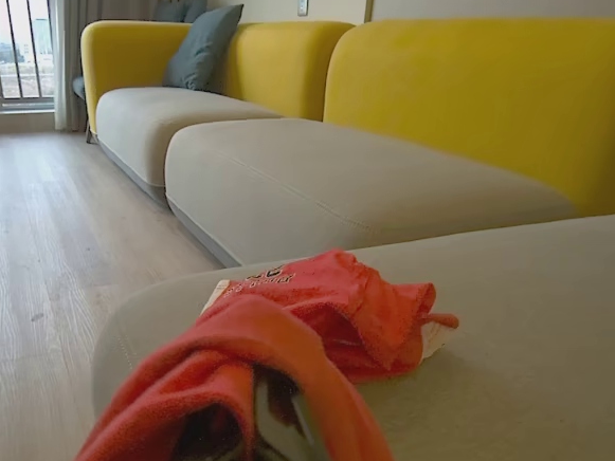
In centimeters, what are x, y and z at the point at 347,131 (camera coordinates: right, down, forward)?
(10.5, -26.7, 147.0)

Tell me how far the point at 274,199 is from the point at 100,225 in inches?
36.84

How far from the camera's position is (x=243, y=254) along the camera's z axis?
48.16 inches

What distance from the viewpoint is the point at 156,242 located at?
161.3 cm

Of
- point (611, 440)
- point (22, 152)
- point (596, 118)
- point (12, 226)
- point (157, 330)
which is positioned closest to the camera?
point (611, 440)

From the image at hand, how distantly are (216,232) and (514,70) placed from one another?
79.8cm

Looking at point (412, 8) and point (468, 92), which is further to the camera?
point (412, 8)

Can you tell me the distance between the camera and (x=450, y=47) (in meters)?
1.435

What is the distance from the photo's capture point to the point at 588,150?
111.2cm

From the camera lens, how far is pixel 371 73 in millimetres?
1708

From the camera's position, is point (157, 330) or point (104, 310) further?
point (104, 310)

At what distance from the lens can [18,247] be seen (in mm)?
1532

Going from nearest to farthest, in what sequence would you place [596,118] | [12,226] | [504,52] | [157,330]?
[157,330]
[596,118]
[504,52]
[12,226]

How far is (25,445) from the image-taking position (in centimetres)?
77.4

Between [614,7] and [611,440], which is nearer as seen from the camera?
[611,440]

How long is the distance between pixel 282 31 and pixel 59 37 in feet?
6.432

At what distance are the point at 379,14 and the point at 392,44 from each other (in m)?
0.612

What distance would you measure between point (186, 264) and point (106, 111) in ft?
4.494

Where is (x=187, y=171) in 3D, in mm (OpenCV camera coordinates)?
(-354, -173, 1529)

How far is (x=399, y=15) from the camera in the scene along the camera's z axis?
81.52 inches

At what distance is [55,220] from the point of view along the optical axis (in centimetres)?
176.9

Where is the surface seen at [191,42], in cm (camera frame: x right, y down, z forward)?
(-60.3, -96.5, 271.0)

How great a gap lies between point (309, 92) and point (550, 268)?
152.5cm
